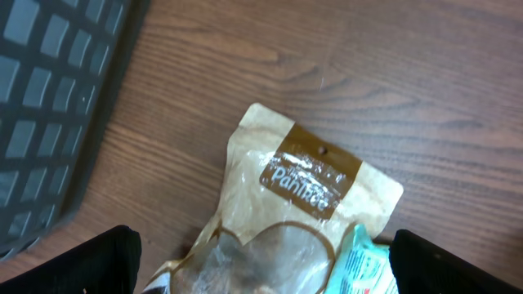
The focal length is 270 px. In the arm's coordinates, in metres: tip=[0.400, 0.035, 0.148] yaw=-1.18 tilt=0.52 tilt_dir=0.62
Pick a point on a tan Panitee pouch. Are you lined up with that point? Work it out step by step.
Tan Panitee pouch: pixel (302, 191)
Spot straight below the gripper: (281, 195)
Error right in the picture ≈ 0.019 m
Error up in the picture ≈ 0.003 m
Picture right, in the arm's axes = (cos(yaw), sin(yaw)) = (cos(-1.18), sin(-1.18)) = (0.381, -0.925)
Picture up, in the arm's axes = (-sin(yaw), cos(yaw)) = (0.925, 0.381)
Move = error right · picture right + error up · picture up = 0.019 · (0.381, -0.925) + 0.003 · (0.925, 0.381) = (0.010, -0.016) m
New position = tip + move = (0.400, 0.035) + (0.010, -0.016) = (0.410, 0.019) m
Distance to move = √(0.010² + (-0.016)²) = 0.019 m
Lined up (within 0.02 m)? 0.019 < 0.02, so yes
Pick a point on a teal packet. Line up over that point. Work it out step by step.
Teal packet: pixel (362, 276)
Spot straight below the gripper: (281, 195)
Error right in the picture ≈ 0.065 m
Error up in the picture ≈ -0.061 m
Picture right, in the arm's axes = (cos(yaw), sin(yaw)) = (cos(-1.18), sin(-1.18)) = (0.381, -0.925)
Picture up, in the arm's axes = (-sin(yaw), cos(yaw)) = (0.925, 0.381)
Move = error right · picture right + error up · picture up = 0.065 · (0.381, -0.925) + (-0.061) · (0.925, 0.381) = (-0.032, -0.083) m
New position = tip + move = (0.400, 0.035) + (-0.032, -0.083) = (0.368, -0.048) m
Distance to move = √((-0.032)² + (-0.083)²) = 0.089 m
Already lined up (within 0.02 m)? 0.089 ≥ 0.02, so no
